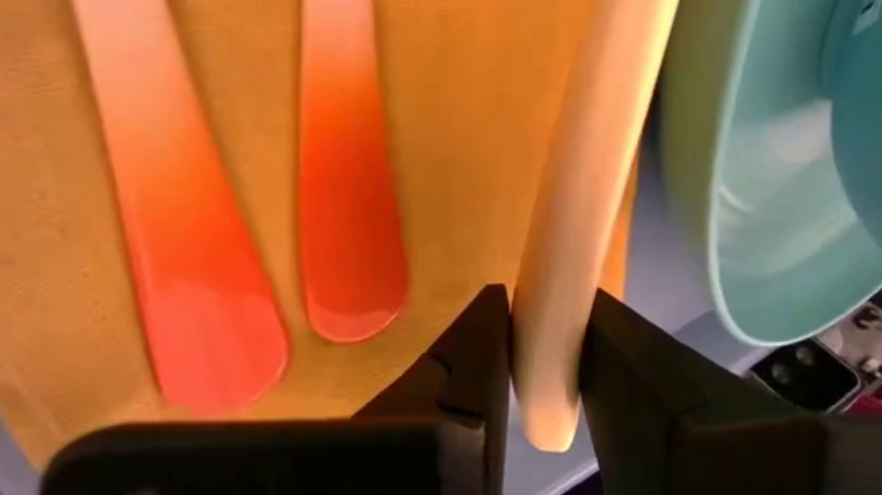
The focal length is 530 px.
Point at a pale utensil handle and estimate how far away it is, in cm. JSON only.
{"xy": [579, 236], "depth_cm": 8.2}
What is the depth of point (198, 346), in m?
0.090
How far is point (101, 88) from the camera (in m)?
0.066
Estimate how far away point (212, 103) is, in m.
0.075
